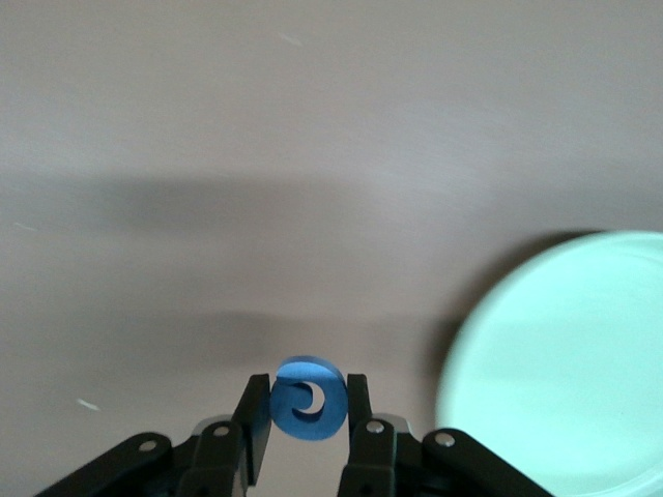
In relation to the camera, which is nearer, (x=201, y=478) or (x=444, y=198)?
(x=201, y=478)

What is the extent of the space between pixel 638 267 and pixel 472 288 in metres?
0.098

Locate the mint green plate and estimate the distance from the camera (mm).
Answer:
(559,362), 243 mm

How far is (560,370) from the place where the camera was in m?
0.244

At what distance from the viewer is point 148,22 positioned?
0.209 m

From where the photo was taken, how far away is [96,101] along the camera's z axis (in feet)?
0.699

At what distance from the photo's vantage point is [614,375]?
0.806ft

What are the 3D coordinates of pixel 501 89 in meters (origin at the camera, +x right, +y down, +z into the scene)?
(0.094, -0.090, 0.222)

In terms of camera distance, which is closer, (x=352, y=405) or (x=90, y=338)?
(x=352, y=405)

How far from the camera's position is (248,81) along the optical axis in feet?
0.707

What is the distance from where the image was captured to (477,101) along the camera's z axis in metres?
0.223

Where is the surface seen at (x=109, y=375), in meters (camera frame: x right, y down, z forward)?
(-0.133, 0.074, 0.236)

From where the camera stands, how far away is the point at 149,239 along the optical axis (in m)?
0.225

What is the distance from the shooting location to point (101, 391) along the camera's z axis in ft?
0.778

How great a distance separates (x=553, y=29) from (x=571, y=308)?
15.9cm

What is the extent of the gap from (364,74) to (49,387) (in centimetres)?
25.7

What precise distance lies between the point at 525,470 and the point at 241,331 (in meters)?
0.199

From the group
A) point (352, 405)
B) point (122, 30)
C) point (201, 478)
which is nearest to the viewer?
point (201, 478)
